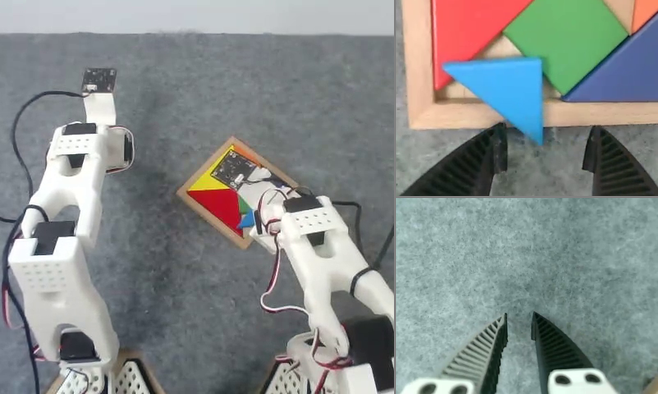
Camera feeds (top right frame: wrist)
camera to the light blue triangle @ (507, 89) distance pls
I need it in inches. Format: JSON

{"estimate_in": 4.5}

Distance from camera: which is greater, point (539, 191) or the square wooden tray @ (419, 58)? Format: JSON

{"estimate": "point (539, 191)"}

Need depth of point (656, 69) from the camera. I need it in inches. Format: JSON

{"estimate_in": 5.1}

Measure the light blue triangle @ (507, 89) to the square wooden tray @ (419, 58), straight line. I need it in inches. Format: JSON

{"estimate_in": 1.4}

